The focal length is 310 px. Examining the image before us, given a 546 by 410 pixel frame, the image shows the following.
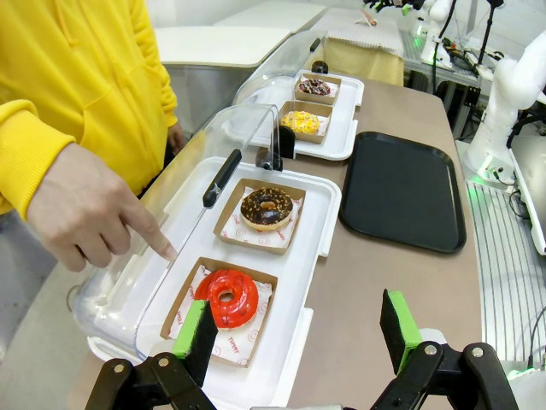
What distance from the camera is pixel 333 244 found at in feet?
1.743

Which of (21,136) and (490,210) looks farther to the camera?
(490,210)

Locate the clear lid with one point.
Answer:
(184,166)

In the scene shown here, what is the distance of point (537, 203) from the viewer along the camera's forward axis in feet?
2.215

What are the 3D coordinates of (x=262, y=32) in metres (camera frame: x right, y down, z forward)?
(-0.051, -0.802, 1.286)

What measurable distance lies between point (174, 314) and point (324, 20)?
2.020 m

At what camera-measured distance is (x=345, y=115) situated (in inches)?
31.72

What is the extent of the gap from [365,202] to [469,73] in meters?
1.920

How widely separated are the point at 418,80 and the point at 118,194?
250.5cm

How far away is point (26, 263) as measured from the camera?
5.062 feet

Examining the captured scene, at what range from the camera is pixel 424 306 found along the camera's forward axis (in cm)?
44.4

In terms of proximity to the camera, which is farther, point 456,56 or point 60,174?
point 456,56

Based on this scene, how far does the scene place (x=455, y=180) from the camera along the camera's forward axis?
64.4 centimetres

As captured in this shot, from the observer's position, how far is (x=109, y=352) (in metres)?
0.368

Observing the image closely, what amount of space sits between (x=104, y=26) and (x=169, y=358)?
0.517 m

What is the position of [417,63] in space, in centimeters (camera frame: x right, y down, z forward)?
(94.9, -95.2, 175.2)

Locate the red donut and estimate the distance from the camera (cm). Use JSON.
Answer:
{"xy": [226, 297], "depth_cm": 44.2}

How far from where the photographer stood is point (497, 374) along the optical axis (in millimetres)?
72

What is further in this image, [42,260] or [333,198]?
[42,260]
